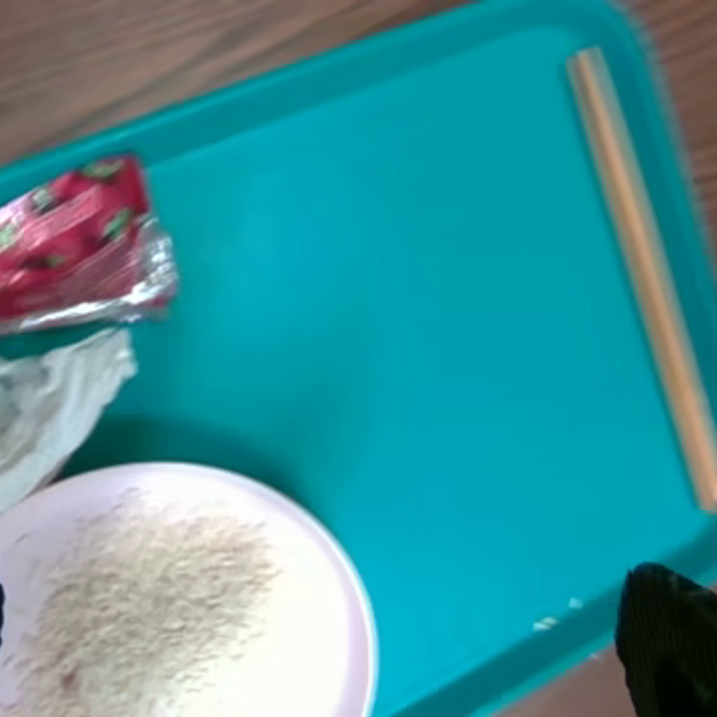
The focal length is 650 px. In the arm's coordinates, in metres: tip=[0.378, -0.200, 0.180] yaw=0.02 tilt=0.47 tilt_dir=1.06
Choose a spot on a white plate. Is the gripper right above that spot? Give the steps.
White plate: pixel (20, 538)
Going straight down, the gripper lands at: (203, 415)
Gap right in the picture ~ -0.070 m
Gap up in the picture ~ -0.045 m
Picture right, in the arm's axes = (cos(yaw), sin(yaw)) = (cos(0.02), sin(0.02)) = (1.000, 0.020)
Picture up, in the arm's axes = (-sin(yaw), cos(yaw)) = (-0.020, 1.000)
Move = gap right * picture right + gap up * picture up = -0.070 * (1.000, 0.020) + (-0.045) * (-0.020, 1.000) = (-0.069, -0.046) m
Goal = tip + move = (0.378, -0.200) + (-0.069, -0.046) = (0.309, -0.246) m
Distance to move = sqrt((-0.069)**2 + (-0.046)**2) = 0.083 m
Lined up (within 0.02 m)? 0.083 >= 0.02, so no
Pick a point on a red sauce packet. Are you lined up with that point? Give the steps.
Red sauce packet: pixel (60, 261)
Going straight down, the gripper lands at: (203, 415)
Gap right in the picture ~ -0.054 m
Gap up in the picture ~ 0.061 m
Picture right, in the arm's axes = (cos(yaw), sin(yaw)) = (cos(0.02), sin(0.02)) = (1.000, 0.020)
Picture up, in the arm's axes = (-sin(yaw), cos(yaw)) = (-0.020, 1.000)
Move = gap right * picture right + gap up * picture up = -0.054 * (1.000, 0.020) + 0.061 * (-0.020, 1.000) = (-0.055, 0.060) m
Goal = tip + move = (0.378, -0.200) + (-0.055, 0.060) = (0.323, -0.140) m
Distance to move = sqrt((-0.055)**2 + 0.060**2) = 0.081 m
Lined up (within 0.02 m)? 0.081 >= 0.02, so no
